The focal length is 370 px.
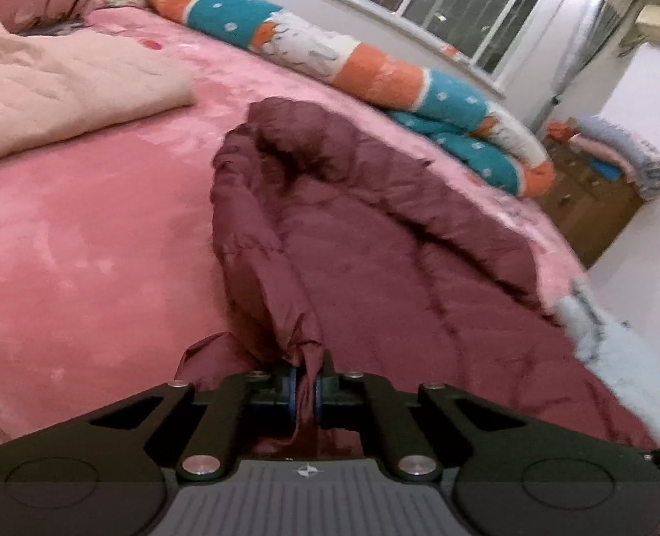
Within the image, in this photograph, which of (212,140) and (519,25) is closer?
(212,140)

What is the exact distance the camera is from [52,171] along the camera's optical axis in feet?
0.77

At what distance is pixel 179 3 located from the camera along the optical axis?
2.681ft

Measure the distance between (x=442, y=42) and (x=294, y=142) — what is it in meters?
2.32

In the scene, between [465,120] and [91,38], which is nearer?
[91,38]

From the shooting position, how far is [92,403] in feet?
0.50

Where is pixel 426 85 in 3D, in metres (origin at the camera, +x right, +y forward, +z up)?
(0.275, 0.907, 0.509)

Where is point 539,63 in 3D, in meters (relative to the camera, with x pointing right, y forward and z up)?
(1.452, 1.905, 1.387)

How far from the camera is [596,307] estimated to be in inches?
17.05

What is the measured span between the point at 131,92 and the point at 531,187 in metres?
1.10

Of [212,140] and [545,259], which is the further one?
[545,259]

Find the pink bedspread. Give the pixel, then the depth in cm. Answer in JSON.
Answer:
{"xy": [59, 251], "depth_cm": 19.5}

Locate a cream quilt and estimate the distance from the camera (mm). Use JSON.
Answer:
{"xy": [34, 88], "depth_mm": 234}

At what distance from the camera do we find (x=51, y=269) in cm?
18.4

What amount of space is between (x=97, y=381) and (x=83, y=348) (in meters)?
0.02

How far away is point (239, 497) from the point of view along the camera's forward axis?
5.0 centimetres

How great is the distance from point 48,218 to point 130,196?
76 mm

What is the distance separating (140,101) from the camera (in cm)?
36.1

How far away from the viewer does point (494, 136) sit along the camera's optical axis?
0.96 m

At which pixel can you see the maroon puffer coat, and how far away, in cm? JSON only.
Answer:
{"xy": [381, 251], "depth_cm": 32.2}

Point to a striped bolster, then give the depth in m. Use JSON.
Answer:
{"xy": [332, 54], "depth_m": 0.859}
